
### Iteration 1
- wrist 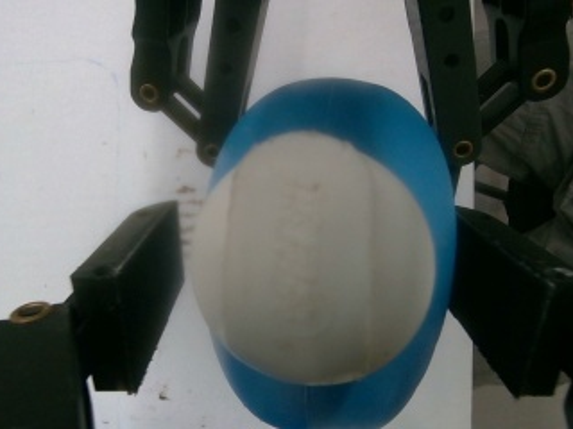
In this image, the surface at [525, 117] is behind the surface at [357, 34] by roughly 11 cm.
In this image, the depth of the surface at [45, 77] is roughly 34 cm.
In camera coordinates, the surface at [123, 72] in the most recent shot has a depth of 33 cm.
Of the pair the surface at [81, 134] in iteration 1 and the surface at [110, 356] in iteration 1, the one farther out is the surface at [81, 134] in iteration 1.

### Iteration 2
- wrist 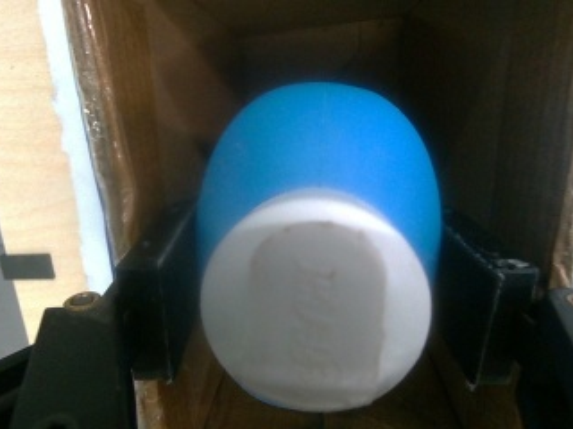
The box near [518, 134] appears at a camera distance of 10 cm.
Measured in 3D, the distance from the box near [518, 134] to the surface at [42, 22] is 27 cm.
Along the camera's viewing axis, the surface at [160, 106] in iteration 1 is 10 cm out.
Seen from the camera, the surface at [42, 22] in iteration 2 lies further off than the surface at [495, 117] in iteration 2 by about 13 cm.

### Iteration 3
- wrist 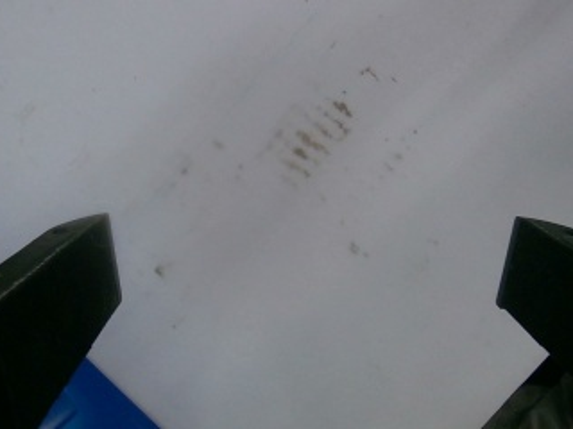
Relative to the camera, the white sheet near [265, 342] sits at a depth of 29 cm.
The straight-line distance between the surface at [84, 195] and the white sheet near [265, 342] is 17 cm.
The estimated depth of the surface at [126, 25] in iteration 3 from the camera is 28 cm.
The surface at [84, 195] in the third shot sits 28 cm from the camera.
